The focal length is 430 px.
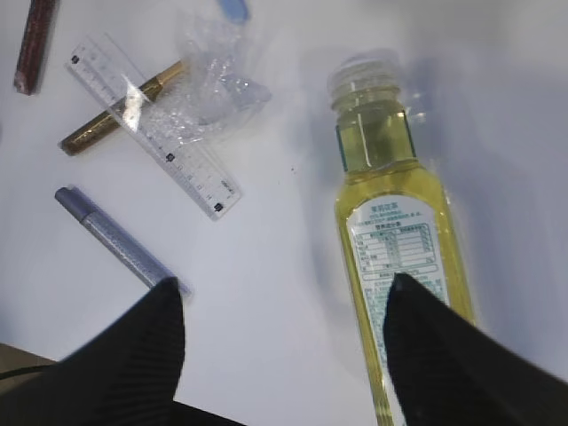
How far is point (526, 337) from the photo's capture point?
0.841 ft

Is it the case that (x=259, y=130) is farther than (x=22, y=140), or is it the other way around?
(x=22, y=140)

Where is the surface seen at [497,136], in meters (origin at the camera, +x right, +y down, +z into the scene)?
(0.126, -0.036, 0.262)

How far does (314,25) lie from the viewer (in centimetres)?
29.2

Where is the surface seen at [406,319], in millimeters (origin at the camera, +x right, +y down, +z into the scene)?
(28, 29, 102)

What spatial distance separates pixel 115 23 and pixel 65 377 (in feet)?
1.05

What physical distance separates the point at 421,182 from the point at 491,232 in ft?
0.23

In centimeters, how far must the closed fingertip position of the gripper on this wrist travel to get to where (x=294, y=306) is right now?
18.1

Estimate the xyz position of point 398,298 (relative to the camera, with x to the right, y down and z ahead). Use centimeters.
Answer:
(2.7, 2.5, 10.7)

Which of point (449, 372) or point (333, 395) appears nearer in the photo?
point (449, 372)

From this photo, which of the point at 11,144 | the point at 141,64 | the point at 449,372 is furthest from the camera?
the point at 11,144

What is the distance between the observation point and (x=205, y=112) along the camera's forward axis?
12.16 inches

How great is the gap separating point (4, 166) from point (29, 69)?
0.08 m

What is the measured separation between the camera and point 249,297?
304 mm

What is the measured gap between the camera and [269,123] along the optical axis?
0.30 meters

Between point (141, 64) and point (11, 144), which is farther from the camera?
point (11, 144)

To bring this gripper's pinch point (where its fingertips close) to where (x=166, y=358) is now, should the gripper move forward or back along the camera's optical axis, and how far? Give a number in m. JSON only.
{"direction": "back", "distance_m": 0.019}

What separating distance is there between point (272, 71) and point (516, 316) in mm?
217

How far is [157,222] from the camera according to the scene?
12.74 inches

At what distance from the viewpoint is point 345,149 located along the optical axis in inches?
9.57

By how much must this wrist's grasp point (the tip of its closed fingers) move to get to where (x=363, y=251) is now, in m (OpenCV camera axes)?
(0.041, 0.003, 0.101)

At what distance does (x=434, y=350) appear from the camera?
0.09 m

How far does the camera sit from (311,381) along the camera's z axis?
0.29 m

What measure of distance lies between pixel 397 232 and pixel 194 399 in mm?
203

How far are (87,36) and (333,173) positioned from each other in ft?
0.72

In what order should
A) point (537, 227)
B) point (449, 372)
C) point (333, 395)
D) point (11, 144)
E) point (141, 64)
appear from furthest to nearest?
point (11, 144) → point (141, 64) → point (333, 395) → point (537, 227) → point (449, 372)

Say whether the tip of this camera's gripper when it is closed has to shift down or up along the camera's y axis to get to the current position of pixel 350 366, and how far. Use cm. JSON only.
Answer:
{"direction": "down", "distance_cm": 8.5}
